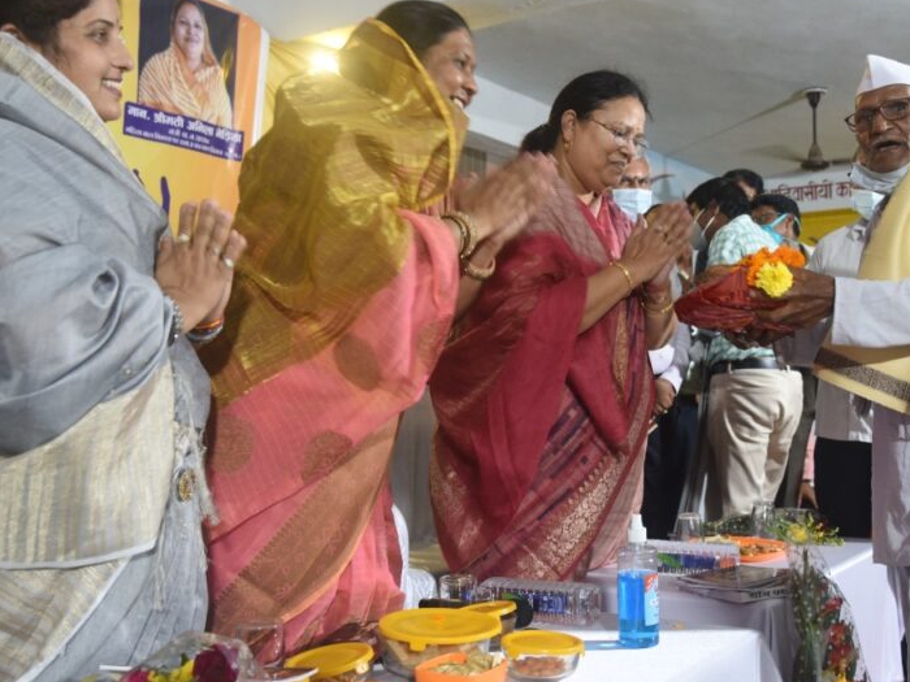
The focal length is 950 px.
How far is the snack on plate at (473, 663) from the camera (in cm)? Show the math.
Edges: (434, 668), (504, 659)
True size: about 8.9 cm
Apparent size = sqrt((504 - 434)^2 + (668 - 659)^2) = 71 px
Depth = focal length * true size / apparent size = 950 * 8.9 / 71 = 119.1 cm
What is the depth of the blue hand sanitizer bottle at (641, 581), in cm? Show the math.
Edges: (636, 515), (640, 648)
True size: about 20.1 cm
Apparent size = sqrt((640 - 636)^2 + (648 - 515)^2) = 133 px
Depth = focal length * true size / apparent size = 950 * 20.1 / 133 = 143.6 cm
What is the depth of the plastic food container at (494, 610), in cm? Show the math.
Edges: (464, 607), (516, 604)
True size: about 8.0 cm
Apparent size = sqrt((516 - 464)^2 + (607 - 604)^2) = 52 px
Depth = focal length * true size / apparent size = 950 * 8.0 / 52 = 146.2 cm
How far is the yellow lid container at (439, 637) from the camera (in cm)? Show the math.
Edges: (382, 656), (499, 618)
True size: about 16.6 cm
Apparent size = sqrt((499 - 382)^2 + (656 - 618)^2) = 123 px
Depth = focal length * true size / apparent size = 950 * 16.6 / 123 = 128.2 cm
